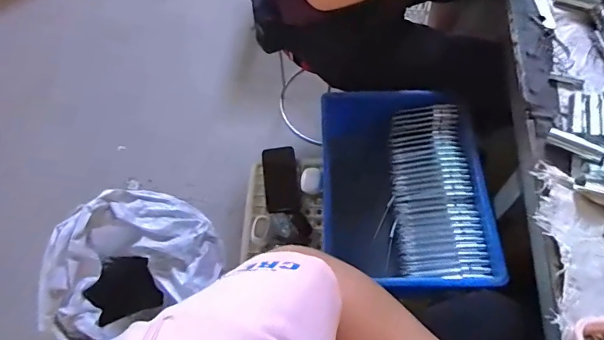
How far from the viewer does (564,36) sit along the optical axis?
724 mm

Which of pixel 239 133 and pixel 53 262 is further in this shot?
pixel 239 133

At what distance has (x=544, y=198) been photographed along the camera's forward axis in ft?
1.854

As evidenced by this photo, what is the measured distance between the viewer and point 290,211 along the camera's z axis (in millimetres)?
931

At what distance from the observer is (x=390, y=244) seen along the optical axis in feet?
2.850

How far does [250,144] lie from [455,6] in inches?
30.69

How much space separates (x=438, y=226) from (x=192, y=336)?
636mm

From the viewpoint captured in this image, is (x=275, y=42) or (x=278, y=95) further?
(x=278, y=95)

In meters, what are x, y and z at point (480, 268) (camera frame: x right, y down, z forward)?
(0.301, 0.167, 0.733)

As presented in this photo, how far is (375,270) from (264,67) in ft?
2.671

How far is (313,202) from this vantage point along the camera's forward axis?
940 mm

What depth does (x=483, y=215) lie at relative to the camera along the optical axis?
77.1cm

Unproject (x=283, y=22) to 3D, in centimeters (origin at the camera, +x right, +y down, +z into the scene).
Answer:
(-4.0, -32.1, 94.4)

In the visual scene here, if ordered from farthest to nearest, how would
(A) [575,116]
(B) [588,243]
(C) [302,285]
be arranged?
1. (A) [575,116]
2. (B) [588,243]
3. (C) [302,285]

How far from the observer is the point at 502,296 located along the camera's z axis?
66.9 cm

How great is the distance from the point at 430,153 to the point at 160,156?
90.3cm

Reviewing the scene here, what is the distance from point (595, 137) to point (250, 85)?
1.048 m

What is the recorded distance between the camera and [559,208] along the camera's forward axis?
561 millimetres

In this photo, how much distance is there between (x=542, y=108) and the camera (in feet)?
2.107

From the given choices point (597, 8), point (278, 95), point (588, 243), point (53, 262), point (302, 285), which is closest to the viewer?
point (302, 285)

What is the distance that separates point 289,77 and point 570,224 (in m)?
1.013

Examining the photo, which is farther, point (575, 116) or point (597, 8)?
point (597, 8)

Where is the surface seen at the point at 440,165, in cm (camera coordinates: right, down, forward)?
(26.8, -0.9, 83.7)
